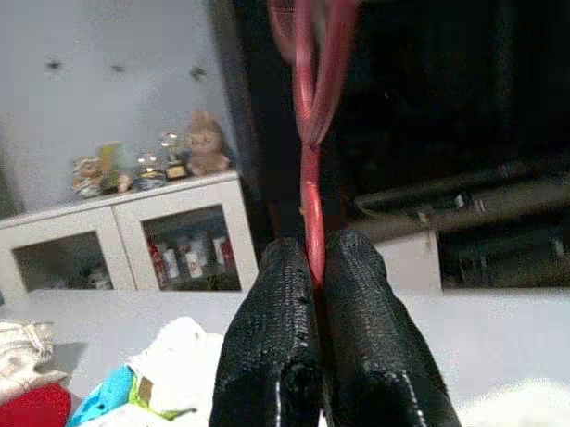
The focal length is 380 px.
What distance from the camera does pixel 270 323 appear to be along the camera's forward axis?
63mm

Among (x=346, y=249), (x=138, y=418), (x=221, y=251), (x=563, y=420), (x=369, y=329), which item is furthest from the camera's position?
(x=221, y=251)

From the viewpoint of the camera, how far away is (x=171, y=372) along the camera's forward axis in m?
0.38

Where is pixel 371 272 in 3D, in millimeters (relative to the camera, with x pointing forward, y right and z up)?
(75, 17, -12)

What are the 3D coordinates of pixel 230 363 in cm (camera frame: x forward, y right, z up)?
(6.2, -0.9, -2.5)

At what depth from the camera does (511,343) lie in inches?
15.88

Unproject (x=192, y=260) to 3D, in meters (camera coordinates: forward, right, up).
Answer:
(1.256, -0.312, -0.159)

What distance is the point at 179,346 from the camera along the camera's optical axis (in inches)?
17.09

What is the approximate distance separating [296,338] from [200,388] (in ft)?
1.15

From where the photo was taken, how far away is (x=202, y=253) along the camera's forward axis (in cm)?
127.8

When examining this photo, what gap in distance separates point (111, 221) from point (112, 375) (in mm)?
777

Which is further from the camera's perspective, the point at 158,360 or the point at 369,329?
the point at 158,360

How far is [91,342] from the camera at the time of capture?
1.995 ft

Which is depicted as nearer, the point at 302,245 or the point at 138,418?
the point at 302,245

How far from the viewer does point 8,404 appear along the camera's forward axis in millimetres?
397

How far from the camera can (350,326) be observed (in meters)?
0.06

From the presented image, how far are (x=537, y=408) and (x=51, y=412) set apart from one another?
449 mm

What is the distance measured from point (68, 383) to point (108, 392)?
14.3 cm

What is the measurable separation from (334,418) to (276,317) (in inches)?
0.75

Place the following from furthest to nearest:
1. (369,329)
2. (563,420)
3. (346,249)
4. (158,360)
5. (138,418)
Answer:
(158,360)
(138,418)
(563,420)
(346,249)
(369,329)

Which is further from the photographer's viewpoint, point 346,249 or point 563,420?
point 563,420

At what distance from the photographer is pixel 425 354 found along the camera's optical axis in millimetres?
61

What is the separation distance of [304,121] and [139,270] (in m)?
1.17
